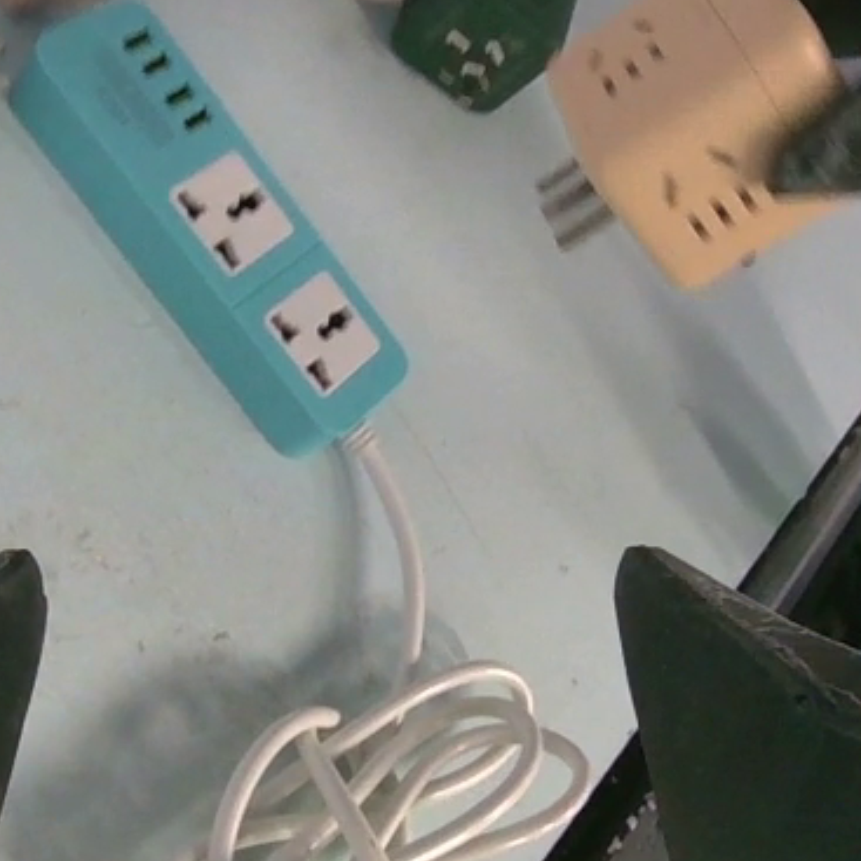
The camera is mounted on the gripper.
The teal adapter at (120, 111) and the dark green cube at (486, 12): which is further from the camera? The dark green cube.
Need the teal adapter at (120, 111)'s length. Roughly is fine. Around 16 cm.
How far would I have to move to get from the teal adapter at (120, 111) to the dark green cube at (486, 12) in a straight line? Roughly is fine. Around 16 cm.
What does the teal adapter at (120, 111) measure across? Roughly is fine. Around 6 cm.
